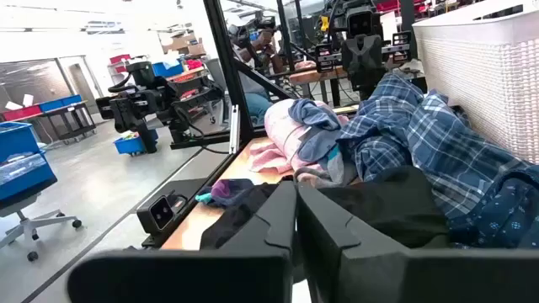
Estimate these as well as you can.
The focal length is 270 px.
- Can you tell me how I should move the hand, sideways, vertically and forward or back, to get to the black garment located at [390, 201]?
(A) left 124 millimetres, down 105 millimetres and forward 172 millimetres (B) left 124 millimetres, up 105 millimetres and forward 172 millimetres (C) right 124 millimetres, up 105 millimetres and forward 172 millimetres (D) right 124 millimetres, down 105 millimetres and forward 172 millimetres
- (D)
- which way to nudge the arm for the plaid shirt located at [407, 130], left or right
(A) left (B) right
- (B)
- Along the tool's pointing axis, how far past the tip is the plaid shirt?
(A) 145 millimetres (B) 74 millimetres (C) 283 millimetres (D) 554 millimetres
- (C)
